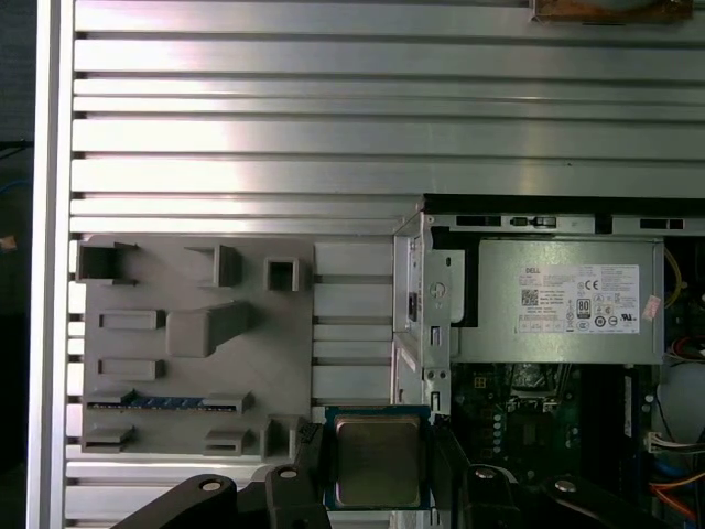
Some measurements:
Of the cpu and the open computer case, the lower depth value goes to the cpu.
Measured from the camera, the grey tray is 28 centimeters away.
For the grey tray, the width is 22 centimeters.
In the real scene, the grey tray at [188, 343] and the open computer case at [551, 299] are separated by 23 centimeters, point to point.
